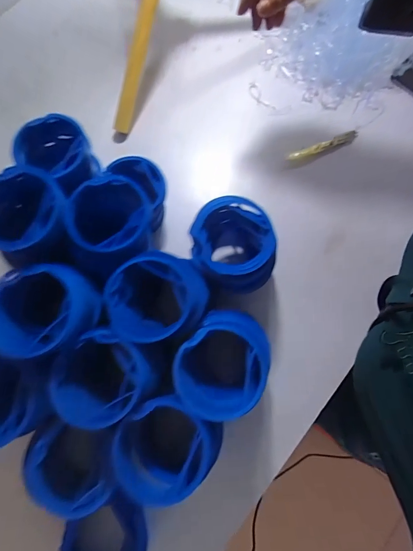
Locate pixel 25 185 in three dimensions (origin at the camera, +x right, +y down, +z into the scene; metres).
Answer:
(-0.207, -0.102, 0.372)

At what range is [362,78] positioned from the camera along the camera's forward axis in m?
0.553

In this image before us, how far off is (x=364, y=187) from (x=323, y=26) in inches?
11.21

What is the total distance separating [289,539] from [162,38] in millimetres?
1521

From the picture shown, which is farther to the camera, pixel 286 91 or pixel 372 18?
pixel 286 91

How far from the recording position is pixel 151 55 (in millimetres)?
605

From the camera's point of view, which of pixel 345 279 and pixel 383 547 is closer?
pixel 345 279

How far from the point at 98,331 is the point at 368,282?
14.60 inches

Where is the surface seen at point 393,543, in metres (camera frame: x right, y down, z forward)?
(0.629, 0.901, 1.097)

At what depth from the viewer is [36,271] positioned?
13.43 inches

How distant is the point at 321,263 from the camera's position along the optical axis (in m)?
0.487

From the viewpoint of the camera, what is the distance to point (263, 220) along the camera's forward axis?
1.291 ft

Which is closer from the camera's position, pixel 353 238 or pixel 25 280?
pixel 25 280

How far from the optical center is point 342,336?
0.462 m

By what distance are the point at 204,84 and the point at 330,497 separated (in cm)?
140.1

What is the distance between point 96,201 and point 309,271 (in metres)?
0.316

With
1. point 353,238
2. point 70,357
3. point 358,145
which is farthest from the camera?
point 358,145

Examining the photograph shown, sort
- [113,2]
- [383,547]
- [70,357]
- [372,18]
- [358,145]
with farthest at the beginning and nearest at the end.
[383,547], [113,2], [358,145], [372,18], [70,357]

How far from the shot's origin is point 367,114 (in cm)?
56.0

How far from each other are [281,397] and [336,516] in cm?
106.7

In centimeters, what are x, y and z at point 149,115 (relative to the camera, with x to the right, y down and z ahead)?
(-11.1, -31.0, 63.1)

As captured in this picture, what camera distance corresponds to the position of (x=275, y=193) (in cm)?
52.5

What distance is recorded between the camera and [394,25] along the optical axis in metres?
0.384
